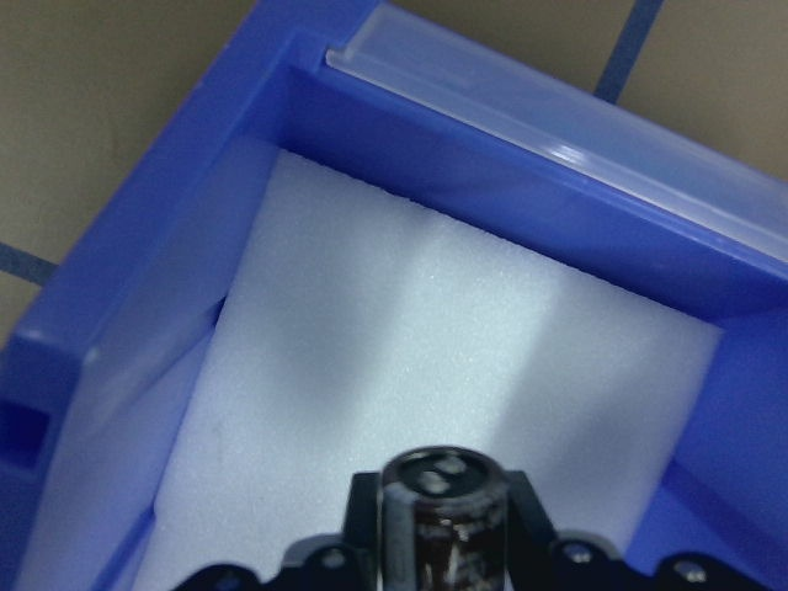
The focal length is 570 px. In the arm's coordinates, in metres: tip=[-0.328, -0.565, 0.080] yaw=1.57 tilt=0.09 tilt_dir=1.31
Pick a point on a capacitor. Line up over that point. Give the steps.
Capacitor: pixel (443, 523)
Going straight down, the gripper lands at: (412, 424)
Offset right in the image ≈ -0.005 m (measured in the arm's xy plane; from this camera angle, the point appears right of the landing spot)
Offset up in the image ≈ 0.016 m (measured in the arm's xy plane; from this camera angle, the point appears below the landing spot)
Image right, in the arm's axes = (cos(yaw), sin(yaw)) = (cos(1.57), sin(1.57)) = (0.001, 1.000)
Image up, in the arm's axes = (-sin(yaw), cos(yaw)) = (-1.000, 0.001)
Move = offset right · image right + offset up · image up = -0.005 · (0.001, 1.000) + 0.016 · (-1.000, 0.001) = (-0.016, -0.005) m
Target = tip + move = (-0.328, -0.565) + (-0.016, -0.005) = (-0.344, -0.570) m
Length of the move = √((-0.016)² + (-0.005)²) = 0.017 m
Lined up already (within 0.02 m)? 0.017 < 0.02, so yes
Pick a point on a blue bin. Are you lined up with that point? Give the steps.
Blue bin: pixel (186, 246)
Going straight down, the gripper lands at: (412, 424)
Offset right in the image ≈ -0.064 m
Offset up in the image ≈ 0.073 m
Image right, in the arm's axes = (cos(yaw), sin(yaw)) = (cos(1.57), sin(1.57)) = (0.001, 1.000)
Image up, in the arm's axes = (-sin(yaw), cos(yaw)) = (-1.000, 0.001)
Move = offset right · image right + offset up · image up = -0.064 · (0.001, 1.000) + 0.073 · (-1.000, 0.001) = (-0.073, -0.064) m
Target = tip + move = (-0.328, -0.565) + (-0.073, -0.064) = (-0.401, -0.629) m
Length of the move = √((-0.073)² + (-0.064)²) = 0.097 m
Lined up (within 0.02 m)? 0.097 ≥ 0.02, so no
